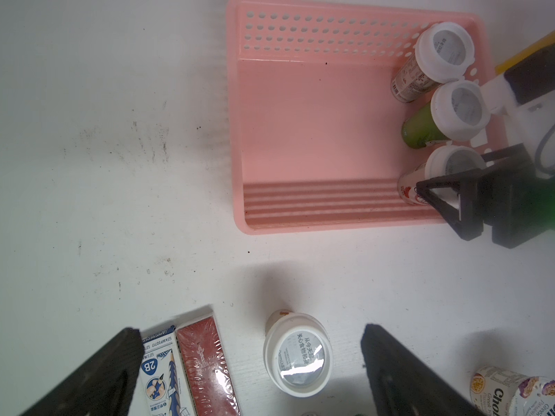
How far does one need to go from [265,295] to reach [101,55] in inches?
15.00

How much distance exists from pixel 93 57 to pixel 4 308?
12.40 inches

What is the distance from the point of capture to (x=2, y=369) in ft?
0.769

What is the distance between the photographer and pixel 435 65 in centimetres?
31.3

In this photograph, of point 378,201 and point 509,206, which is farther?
point 378,201

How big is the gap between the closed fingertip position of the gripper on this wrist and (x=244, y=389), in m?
0.257

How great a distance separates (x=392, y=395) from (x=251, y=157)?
0.926ft

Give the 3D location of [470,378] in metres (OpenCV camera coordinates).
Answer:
(0.267, 0.223, 0.360)

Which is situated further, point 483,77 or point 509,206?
point 483,77

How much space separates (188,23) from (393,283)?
46.2 cm

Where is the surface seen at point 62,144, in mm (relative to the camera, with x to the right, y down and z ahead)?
(-278, -77, 273)

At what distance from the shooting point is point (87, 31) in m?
0.296

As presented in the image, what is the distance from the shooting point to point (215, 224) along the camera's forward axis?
1.001 feet

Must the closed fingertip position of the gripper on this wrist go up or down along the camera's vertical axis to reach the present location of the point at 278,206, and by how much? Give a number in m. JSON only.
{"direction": "up", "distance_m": 0.051}

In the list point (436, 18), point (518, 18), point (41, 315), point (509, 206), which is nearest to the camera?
point (509, 206)

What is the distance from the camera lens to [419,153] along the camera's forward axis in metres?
0.385

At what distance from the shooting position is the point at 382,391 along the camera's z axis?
0.289 ft

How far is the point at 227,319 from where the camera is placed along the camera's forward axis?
0.295 metres

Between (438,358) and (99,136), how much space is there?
21.37 inches

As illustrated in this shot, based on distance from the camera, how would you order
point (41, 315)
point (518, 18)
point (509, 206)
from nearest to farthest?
1. point (509, 206)
2. point (41, 315)
3. point (518, 18)

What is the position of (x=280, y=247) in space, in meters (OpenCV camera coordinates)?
(0.002, 0.051, 0.321)

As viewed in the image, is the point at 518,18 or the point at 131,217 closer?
the point at 131,217

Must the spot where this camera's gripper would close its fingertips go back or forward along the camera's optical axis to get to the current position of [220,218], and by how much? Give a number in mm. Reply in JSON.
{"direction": "forward", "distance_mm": 212}

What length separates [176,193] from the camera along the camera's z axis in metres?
0.298

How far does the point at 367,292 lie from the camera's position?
34.1cm

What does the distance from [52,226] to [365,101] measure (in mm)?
461

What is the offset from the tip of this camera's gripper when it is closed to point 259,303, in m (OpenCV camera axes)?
(-0.015, 0.068, 0.211)
